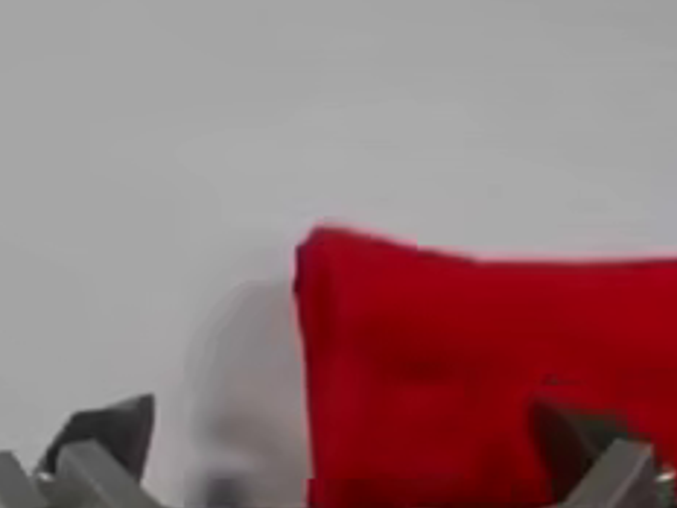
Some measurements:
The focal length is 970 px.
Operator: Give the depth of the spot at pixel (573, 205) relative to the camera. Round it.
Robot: 36 centimeters
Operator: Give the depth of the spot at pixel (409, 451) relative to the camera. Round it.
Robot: 26 centimeters
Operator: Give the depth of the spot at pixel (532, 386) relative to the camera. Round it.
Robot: 29 centimeters
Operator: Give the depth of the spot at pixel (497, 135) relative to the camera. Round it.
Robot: 40 centimeters
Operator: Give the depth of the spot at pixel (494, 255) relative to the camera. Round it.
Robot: 34 centimeters
